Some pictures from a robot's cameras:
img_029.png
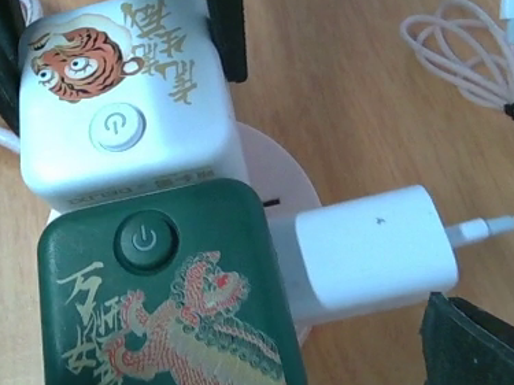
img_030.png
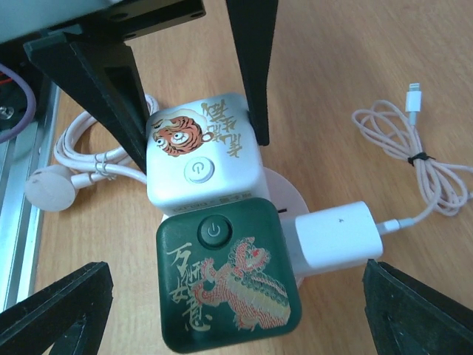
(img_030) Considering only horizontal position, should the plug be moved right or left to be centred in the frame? left
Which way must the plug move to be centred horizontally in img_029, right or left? left
